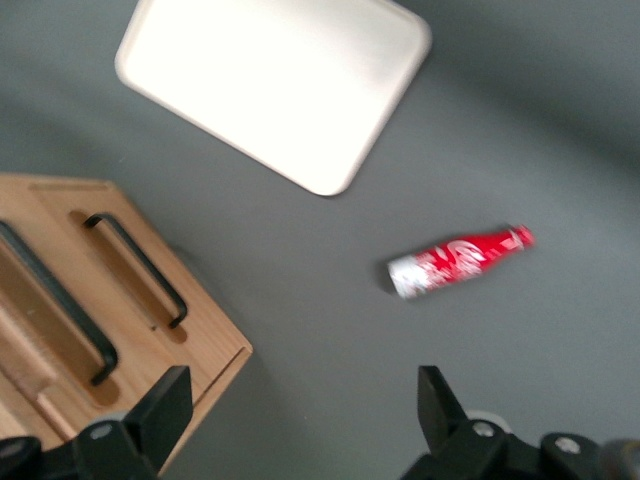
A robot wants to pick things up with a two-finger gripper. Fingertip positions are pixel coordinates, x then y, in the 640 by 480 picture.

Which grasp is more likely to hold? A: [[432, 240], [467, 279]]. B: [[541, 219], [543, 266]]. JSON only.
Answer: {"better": "A", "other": "misses"}

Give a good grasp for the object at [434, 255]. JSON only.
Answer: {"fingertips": [[450, 233], [466, 279]]}

